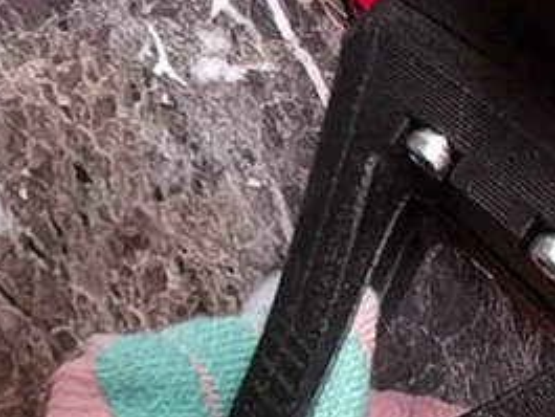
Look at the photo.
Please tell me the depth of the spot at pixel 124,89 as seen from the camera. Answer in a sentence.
The estimated depth of the spot at pixel 124,89 from the camera is 15.8 centimeters.
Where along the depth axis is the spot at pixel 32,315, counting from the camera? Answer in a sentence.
The spot at pixel 32,315 appears at a camera distance of 12.4 centimeters.
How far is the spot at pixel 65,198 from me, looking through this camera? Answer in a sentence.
The z-distance from the camera to the spot at pixel 65,198 is 13.8 centimeters.
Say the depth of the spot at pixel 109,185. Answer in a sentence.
Measured from the camera, the spot at pixel 109,185 is 14.6 centimeters away.
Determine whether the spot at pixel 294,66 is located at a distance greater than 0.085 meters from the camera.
Yes.
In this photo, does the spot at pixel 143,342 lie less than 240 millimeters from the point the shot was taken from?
Yes.
